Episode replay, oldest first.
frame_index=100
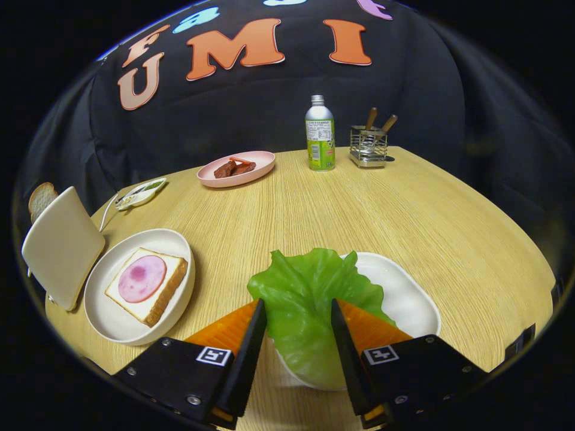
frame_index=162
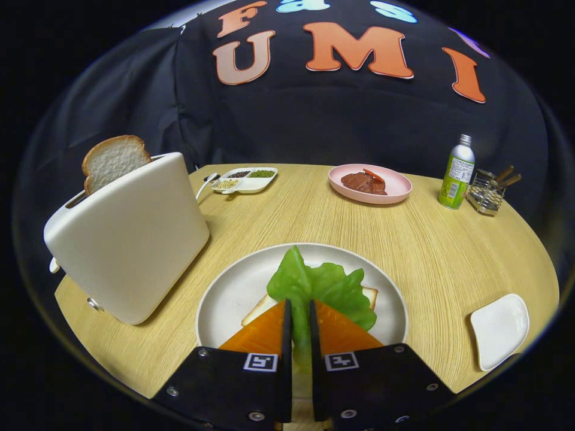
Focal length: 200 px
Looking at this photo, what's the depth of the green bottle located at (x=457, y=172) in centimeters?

30.3 cm

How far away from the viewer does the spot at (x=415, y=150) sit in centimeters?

56.1 cm

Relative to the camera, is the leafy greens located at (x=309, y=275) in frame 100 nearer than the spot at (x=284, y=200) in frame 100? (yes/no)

yes

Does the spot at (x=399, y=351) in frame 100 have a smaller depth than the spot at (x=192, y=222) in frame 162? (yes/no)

yes

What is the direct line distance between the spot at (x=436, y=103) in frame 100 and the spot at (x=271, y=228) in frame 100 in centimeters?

82.7 cm

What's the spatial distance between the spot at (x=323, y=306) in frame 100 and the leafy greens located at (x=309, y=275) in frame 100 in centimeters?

3.4 cm

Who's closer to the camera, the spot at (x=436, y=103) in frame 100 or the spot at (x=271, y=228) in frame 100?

the spot at (x=271, y=228) in frame 100

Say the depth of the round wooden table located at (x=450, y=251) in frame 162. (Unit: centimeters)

24.0 cm

